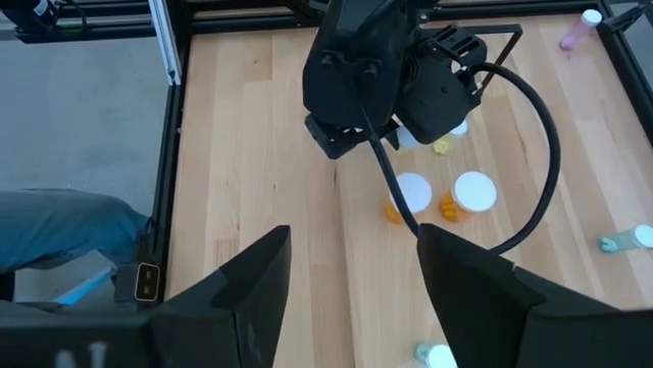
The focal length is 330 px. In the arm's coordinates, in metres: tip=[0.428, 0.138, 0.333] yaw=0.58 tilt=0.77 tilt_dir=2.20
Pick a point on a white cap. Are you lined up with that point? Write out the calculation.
White cap: at (474, 189)
Spot straight below the gripper: (346, 302)
Offset right in the image ≈ 0.139 m
Offset up in the image ≈ 0.108 m
Image right, in the arm's axes = (cos(yaw), sin(yaw)) = (cos(0.58), sin(0.58)) = (0.836, 0.548)
Image up, in the arm's axes = (-sin(yaw), cos(yaw)) = (-0.548, 0.836)
Move = offset right × image right + offset up × image up = 0.139 × (0.836, 0.548) + 0.108 × (-0.548, 0.836) = (0.057, 0.166) m
New position = tip + move = (0.428, 0.138) + (0.057, 0.166) = (0.485, 0.304) m
Length of the move = √(0.057² + 0.166²) = 0.176 m
Lined up (within 0.02 m)? 0.176 ≥ 0.02, so no
